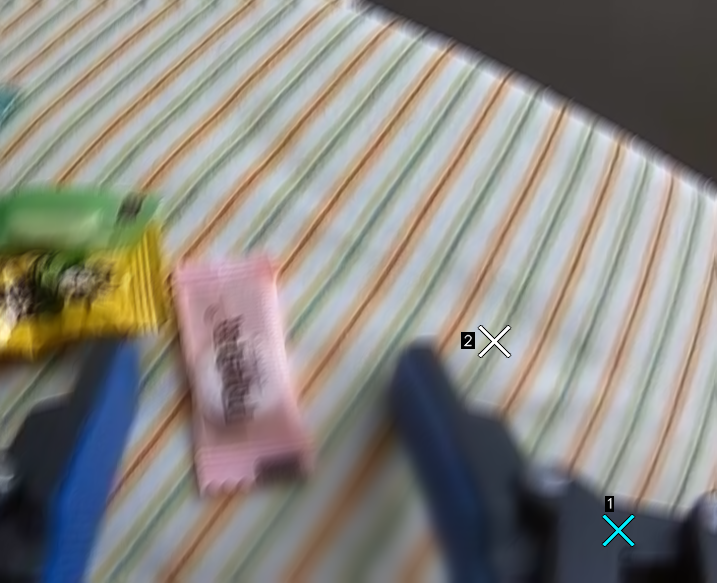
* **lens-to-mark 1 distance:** 0.074 metres.
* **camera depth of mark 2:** 0.136 metres.
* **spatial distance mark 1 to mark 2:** 0.065 metres.
